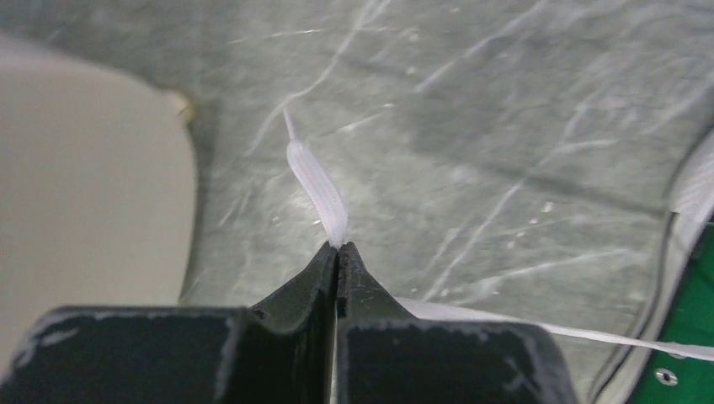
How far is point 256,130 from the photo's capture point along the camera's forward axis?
212 mm

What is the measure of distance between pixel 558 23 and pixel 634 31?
1.39 inches

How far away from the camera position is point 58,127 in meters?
0.102

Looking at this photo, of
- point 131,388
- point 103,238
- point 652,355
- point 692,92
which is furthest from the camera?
point 652,355

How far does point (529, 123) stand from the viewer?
0.631 ft

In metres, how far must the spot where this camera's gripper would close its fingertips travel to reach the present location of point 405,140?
0.083

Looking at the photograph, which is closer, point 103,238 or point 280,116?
point 103,238

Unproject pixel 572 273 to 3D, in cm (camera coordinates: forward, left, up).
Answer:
(22.2, -13.3, -4.3)

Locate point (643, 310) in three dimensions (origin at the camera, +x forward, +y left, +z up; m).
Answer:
(0.225, -0.180, -0.067)

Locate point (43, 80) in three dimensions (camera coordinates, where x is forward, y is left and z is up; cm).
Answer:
(9.3, 8.1, 3.2)

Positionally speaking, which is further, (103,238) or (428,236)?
(428,236)

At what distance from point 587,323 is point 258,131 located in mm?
241

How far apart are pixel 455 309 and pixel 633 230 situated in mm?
114

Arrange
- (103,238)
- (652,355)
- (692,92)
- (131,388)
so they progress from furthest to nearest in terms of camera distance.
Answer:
(652,355) → (692,92) → (103,238) → (131,388)

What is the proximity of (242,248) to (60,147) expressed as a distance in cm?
14.6

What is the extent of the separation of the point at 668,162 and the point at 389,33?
163 mm

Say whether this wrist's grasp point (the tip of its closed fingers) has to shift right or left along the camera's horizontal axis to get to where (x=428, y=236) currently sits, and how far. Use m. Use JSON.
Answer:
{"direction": "right", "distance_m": 0.051}

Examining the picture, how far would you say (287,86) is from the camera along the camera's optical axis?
0.200m

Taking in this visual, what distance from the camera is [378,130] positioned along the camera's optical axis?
0.203 meters

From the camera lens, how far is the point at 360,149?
209 mm

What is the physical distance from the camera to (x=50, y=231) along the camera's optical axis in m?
0.113

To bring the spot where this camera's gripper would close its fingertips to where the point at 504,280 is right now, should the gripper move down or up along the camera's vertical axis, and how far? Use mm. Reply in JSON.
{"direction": "down", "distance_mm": 31}

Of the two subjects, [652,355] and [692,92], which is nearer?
[692,92]

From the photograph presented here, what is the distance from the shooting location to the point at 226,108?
209mm

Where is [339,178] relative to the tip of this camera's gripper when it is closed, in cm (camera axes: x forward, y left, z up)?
(6.7, 0.4, 3.3)

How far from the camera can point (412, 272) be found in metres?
0.235

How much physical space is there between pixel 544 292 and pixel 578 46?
0.471 feet
